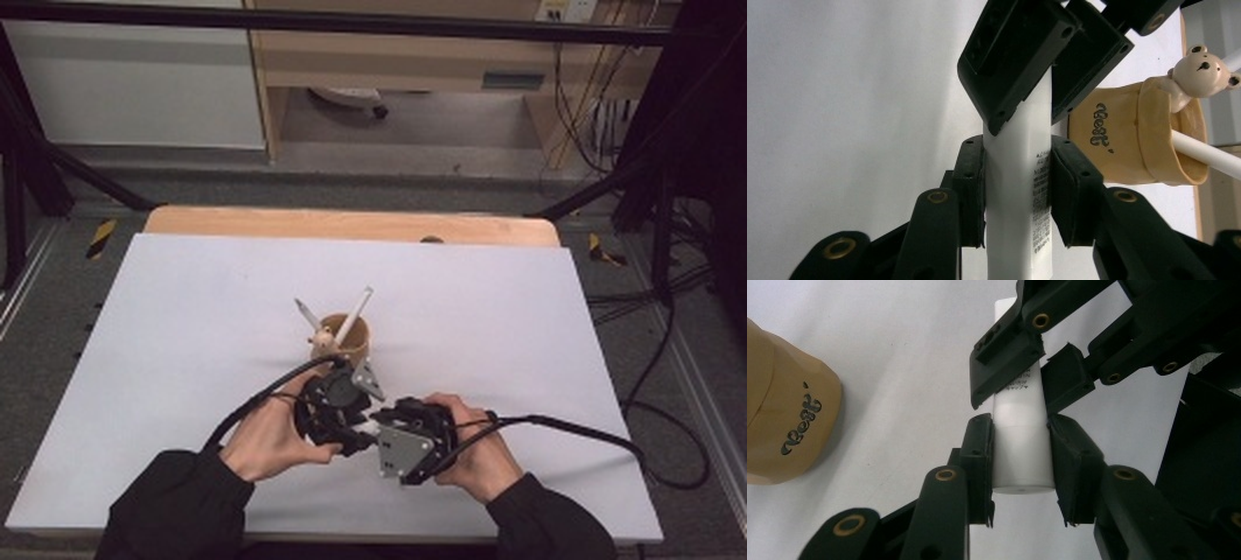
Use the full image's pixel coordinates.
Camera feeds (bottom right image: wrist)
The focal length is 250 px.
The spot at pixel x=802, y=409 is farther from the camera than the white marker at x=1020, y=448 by 2 inches.
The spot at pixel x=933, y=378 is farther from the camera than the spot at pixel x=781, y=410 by 2 inches.
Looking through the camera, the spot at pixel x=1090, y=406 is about 7 inches away.
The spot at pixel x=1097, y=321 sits 7 inches from the camera.
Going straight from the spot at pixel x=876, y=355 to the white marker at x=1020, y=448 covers 6 inches.
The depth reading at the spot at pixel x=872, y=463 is 7 inches.
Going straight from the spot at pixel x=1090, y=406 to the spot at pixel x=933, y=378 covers 4 inches.
